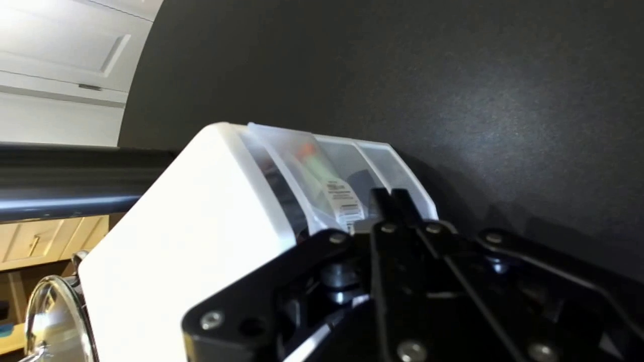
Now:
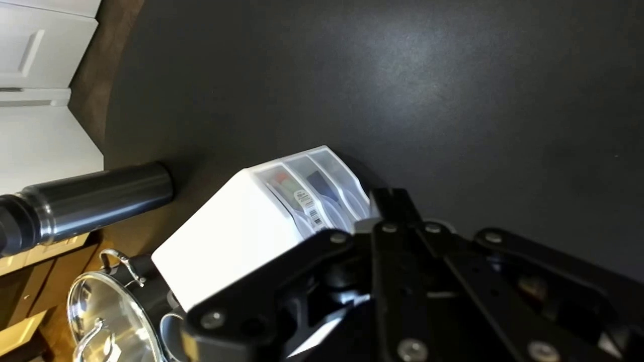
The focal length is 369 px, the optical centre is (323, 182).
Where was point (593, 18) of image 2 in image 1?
out of view
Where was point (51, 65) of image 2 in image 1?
[131, 69]
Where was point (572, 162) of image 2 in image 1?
out of view
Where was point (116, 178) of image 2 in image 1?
[105, 158]
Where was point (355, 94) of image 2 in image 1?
[451, 61]
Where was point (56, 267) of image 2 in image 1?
hidden
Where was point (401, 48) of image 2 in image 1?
out of view
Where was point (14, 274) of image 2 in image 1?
[49, 266]
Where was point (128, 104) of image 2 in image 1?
[151, 78]
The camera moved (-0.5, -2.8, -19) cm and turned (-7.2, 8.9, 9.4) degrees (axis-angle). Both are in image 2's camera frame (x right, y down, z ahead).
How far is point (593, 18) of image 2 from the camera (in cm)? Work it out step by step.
Match in image 1: out of view, so can't triangulate
Depth by eye ≈ 34.3 cm
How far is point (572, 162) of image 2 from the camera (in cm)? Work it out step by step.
Match in image 1: out of view, so can't triangulate
Depth by eye ≈ 37.6 cm
